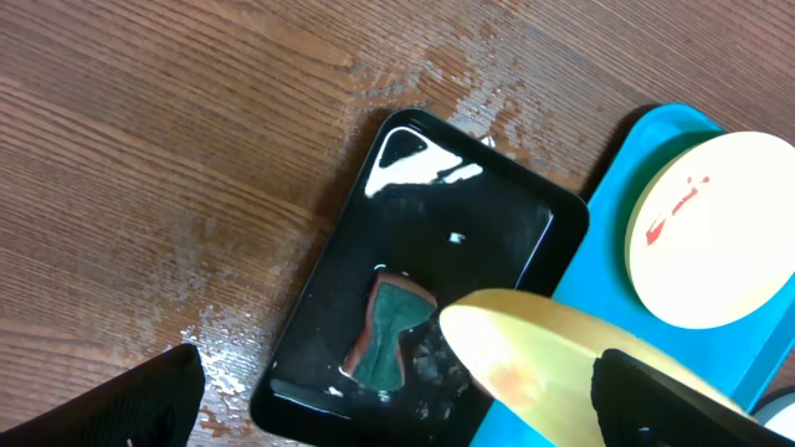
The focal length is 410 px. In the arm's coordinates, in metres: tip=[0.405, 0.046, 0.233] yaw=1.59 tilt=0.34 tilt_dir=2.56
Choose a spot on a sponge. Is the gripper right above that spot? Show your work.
Sponge: pixel (401, 304)
Going straight down, the gripper lands at: (339, 215)
Error right in the image ≈ 0.046 m
Error up in the image ≈ -0.069 m
Image right, in the arm's axes = (cos(yaw), sin(yaw)) = (cos(1.59), sin(1.59)) = (-0.019, 1.000)
Image up, in the arm's axes = (-sin(yaw), cos(yaw)) = (-1.000, -0.019)
Move = error right · image right + error up · image up = 0.046 · (-0.019, 1.000) + (-0.069) · (-1.000, -0.019) = (0.068, 0.047) m
New position = tip + move = (0.405, 0.046) + (0.068, 0.047) = (0.473, 0.093) m
Distance to move = √(0.068² + 0.047²) = 0.083 m
Lined up (within 0.02 m)? 0.083 ≥ 0.02, so no
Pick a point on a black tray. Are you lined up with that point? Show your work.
Black tray: pixel (456, 221)
Going straight down, the gripper lands at: (339, 215)
Error right in the image ≈ 0.098 m
Error up in the image ≈ -0.008 m
Image right, in the arm's axes = (cos(yaw), sin(yaw)) = (cos(1.59), sin(1.59)) = (-0.019, 1.000)
Image up, in the arm's axes = (-sin(yaw), cos(yaw)) = (-1.000, -0.019)
Move = error right · image right + error up · image up = 0.098 · (-0.019, 1.000) + (-0.008) · (-1.000, -0.019) = (0.006, 0.098) m
New position = tip + move = (0.405, 0.046) + (0.006, 0.098) = (0.411, 0.144) m
Distance to move = √(0.006² + 0.098²) = 0.098 m
Lined up (within 0.02 m)? 0.098 ≥ 0.02, so no
